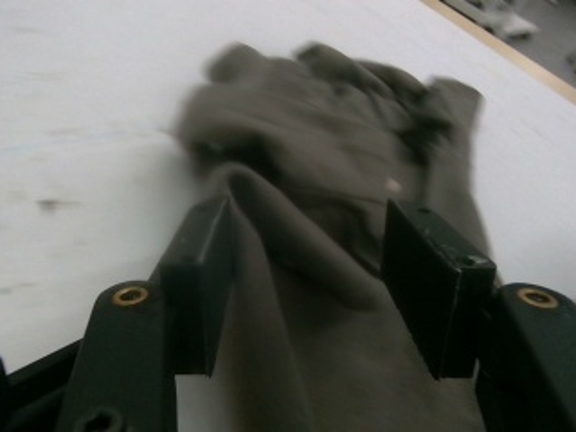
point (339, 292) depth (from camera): 17 centimetres
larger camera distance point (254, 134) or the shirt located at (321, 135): the shirt located at (321, 135)
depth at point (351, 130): 23 centimetres
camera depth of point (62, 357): 7 centimetres
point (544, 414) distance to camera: 5 centimetres
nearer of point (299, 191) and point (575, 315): point (575, 315)
